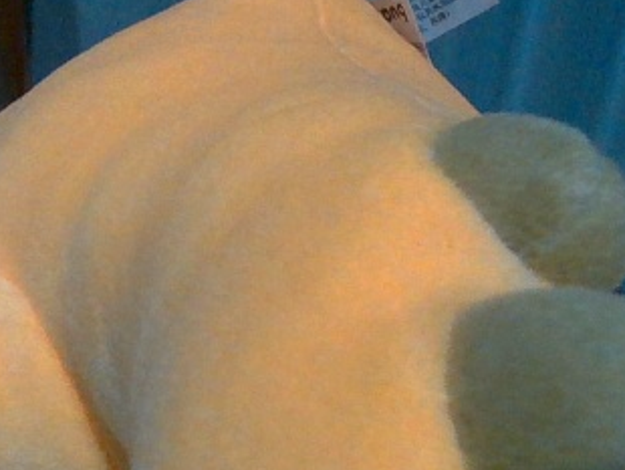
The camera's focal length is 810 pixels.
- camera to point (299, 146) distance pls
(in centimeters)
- 8.5 cm
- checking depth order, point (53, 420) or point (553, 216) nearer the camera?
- point (553, 216)
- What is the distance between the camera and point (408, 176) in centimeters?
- 7.5 cm
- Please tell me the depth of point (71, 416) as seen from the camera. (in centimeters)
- 10.9 cm
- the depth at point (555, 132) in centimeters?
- 7.9 cm
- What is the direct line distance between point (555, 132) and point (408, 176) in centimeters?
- 1.5 cm
